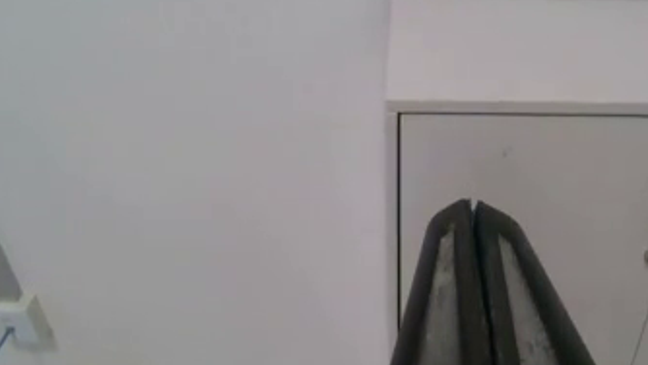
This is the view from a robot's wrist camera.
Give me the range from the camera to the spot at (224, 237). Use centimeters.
84.5cm
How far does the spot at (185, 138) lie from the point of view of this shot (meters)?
0.773m
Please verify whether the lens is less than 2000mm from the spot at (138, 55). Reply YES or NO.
YES
